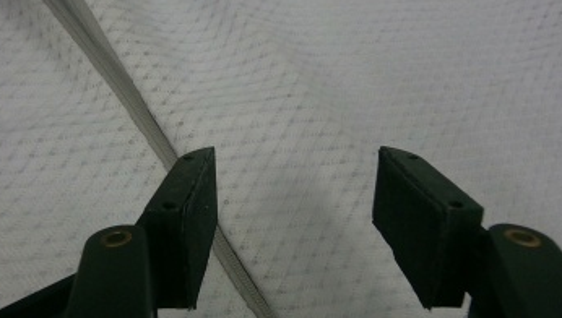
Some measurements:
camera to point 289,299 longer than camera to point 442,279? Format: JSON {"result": true}
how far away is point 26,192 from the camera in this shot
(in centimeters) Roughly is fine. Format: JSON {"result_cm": 13}
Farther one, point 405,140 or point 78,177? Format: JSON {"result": "point 405,140"}
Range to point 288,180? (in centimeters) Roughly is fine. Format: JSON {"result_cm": 14}
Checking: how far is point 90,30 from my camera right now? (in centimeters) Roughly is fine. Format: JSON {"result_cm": 15}
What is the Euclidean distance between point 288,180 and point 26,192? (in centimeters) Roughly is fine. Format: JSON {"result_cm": 10}
